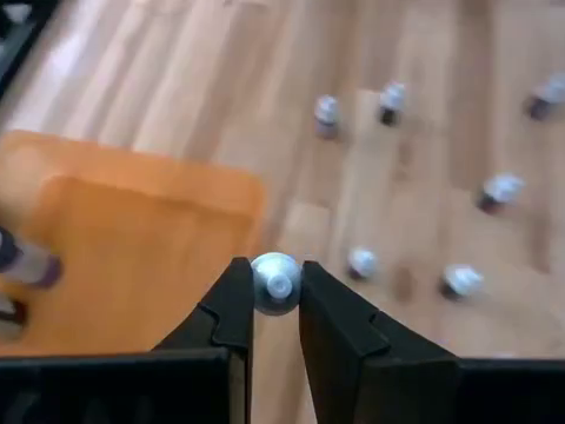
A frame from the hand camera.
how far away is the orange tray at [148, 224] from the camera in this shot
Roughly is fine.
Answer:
36 cm.
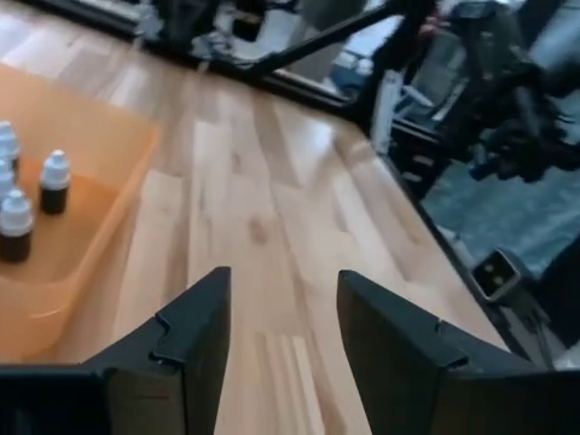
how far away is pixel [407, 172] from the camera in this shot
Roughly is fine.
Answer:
84 cm.
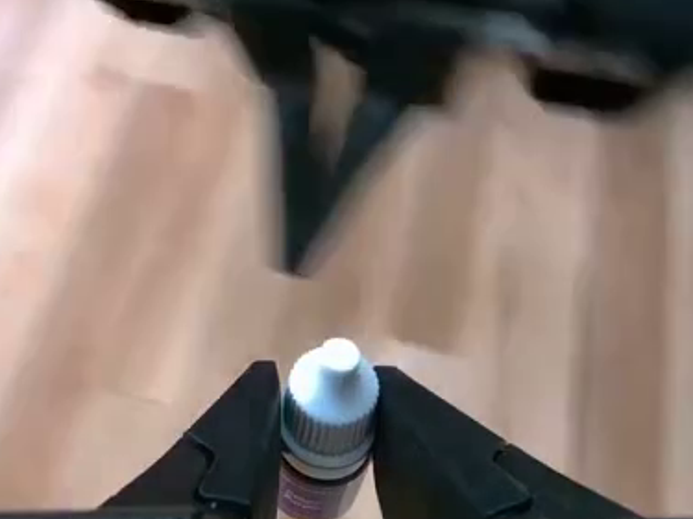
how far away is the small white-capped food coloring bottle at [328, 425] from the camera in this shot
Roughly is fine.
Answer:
9 cm.
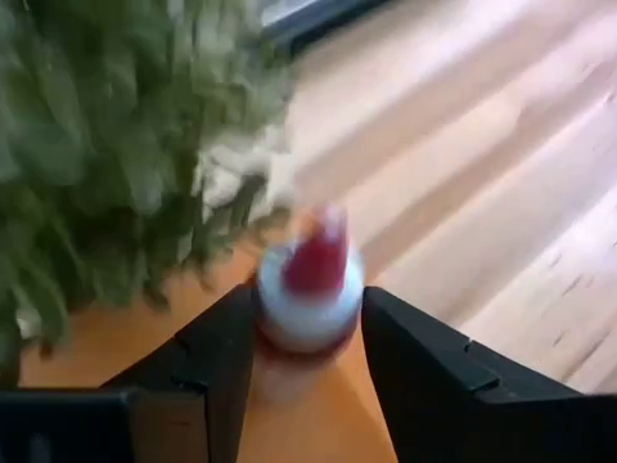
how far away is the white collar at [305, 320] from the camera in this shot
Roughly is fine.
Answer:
10 cm.
